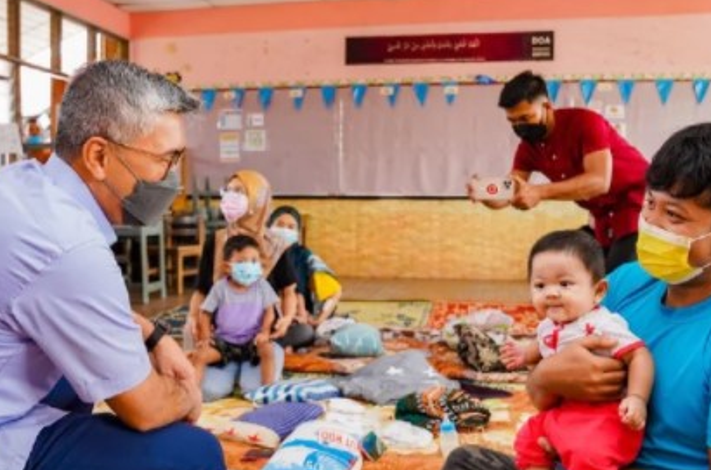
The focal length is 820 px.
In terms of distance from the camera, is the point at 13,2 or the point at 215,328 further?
the point at 13,2

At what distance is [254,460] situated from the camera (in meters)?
2.76

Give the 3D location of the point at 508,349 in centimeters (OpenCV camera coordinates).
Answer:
(40, 30, 214)

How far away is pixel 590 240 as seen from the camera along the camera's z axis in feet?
6.05

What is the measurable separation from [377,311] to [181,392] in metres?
4.99

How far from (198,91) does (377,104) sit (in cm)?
213

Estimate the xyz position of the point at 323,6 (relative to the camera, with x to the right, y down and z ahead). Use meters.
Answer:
(-0.37, -2.61, 9.47)

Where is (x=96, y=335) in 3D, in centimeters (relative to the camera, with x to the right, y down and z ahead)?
(-46, 18, 144)

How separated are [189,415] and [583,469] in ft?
2.67

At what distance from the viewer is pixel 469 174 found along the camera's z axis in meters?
9.47

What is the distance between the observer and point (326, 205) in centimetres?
963

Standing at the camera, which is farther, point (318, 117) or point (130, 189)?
point (318, 117)

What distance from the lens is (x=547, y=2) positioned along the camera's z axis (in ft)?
29.5

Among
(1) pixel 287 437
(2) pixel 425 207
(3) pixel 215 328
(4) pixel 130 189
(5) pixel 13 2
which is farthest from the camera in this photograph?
(2) pixel 425 207

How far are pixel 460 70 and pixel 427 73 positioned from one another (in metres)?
0.37

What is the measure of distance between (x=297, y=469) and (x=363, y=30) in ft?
24.7

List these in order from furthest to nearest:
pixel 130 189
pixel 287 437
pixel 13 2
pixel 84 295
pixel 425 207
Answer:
pixel 425 207 > pixel 13 2 > pixel 287 437 > pixel 130 189 > pixel 84 295

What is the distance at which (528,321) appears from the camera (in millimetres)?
5932

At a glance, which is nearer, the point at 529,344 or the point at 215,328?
the point at 529,344

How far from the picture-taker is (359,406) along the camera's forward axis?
11.3ft

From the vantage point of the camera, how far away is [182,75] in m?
9.85

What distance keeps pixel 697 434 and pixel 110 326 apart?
1.05 m

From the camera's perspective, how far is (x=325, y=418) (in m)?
3.24
